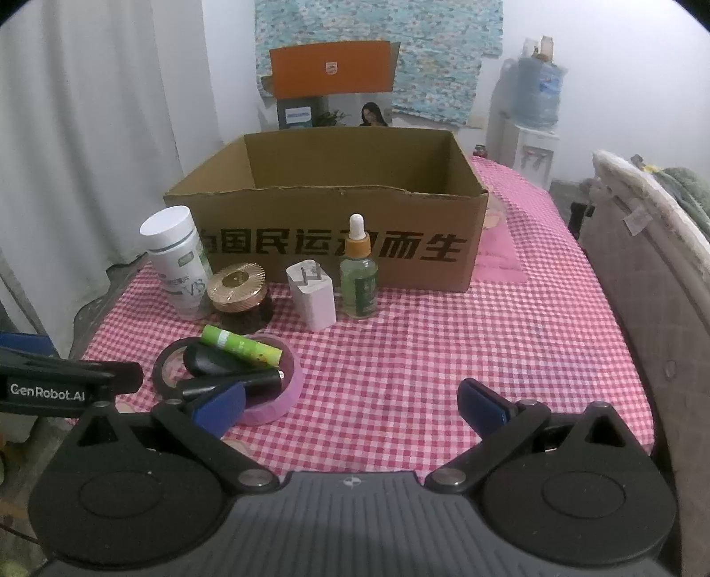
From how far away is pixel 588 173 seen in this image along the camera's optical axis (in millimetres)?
1533

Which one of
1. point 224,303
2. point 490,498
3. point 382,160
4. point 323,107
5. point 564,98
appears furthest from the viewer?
point 564,98

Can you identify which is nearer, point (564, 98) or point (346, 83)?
point (346, 83)

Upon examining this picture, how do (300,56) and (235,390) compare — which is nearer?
(235,390)

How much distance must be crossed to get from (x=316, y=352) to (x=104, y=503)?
23.3 cm

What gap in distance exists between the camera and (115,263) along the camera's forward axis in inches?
44.24

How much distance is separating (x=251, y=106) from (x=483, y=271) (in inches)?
64.10

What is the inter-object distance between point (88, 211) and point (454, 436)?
1317 mm

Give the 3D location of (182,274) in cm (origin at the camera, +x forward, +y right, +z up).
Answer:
(26.6, -15.2, 2.6)

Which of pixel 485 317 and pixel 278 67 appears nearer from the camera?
pixel 485 317

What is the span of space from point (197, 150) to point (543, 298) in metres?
1.491

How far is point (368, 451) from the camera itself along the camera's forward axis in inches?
8.08

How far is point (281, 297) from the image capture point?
1.055 ft

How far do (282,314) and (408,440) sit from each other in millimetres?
163

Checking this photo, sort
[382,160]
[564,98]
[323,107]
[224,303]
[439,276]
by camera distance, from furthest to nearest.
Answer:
[564,98], [323,107], [382,160], [439,276], [224,303]

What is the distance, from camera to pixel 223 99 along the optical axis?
1.182 m

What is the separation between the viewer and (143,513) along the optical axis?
39mm

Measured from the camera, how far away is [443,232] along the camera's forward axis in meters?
0.273

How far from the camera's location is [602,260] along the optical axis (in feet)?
2.037

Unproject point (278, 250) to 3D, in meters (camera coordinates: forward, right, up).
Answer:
(0.305, -0.071, 0.051)

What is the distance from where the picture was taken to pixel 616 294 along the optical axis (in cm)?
55.7

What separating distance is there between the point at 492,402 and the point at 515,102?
1.827 m

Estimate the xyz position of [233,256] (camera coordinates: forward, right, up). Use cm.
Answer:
(31.7, -12.1, 4.7)
